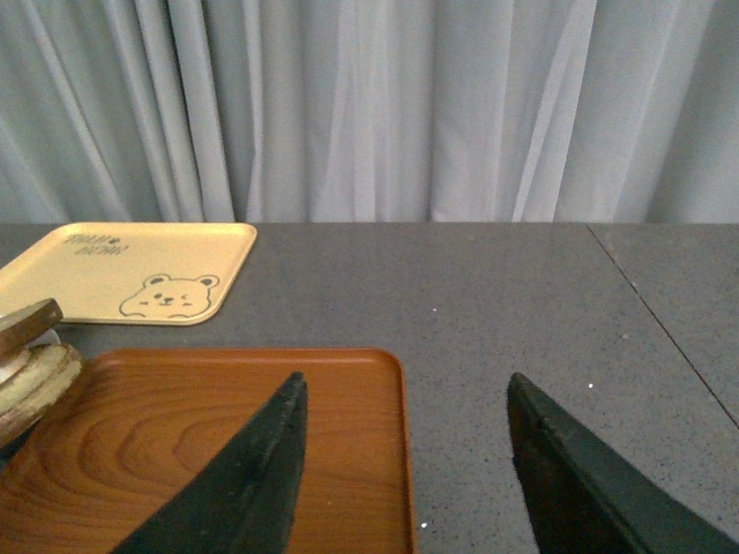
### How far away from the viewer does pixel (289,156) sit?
Around 66.3 cm

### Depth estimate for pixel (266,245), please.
Around 64.7 cm

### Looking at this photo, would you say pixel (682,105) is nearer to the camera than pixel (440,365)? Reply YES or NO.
NO

